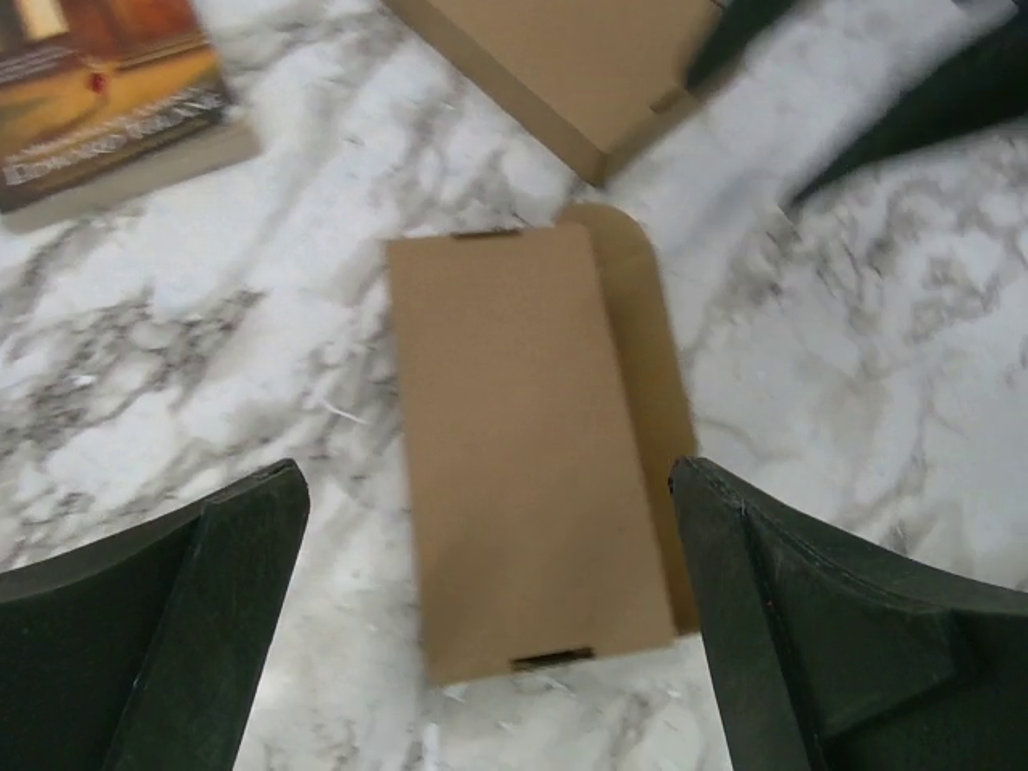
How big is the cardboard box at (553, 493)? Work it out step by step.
True size ~ 17.6 cm
Edge pixels: (530, 231), (569, 658)
Size in the image = sqrt((569 - 530)**2 + (658 - 231)**2) = 429 px
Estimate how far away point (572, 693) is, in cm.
26.8
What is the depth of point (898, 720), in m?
0.064
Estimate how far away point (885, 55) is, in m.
0.412
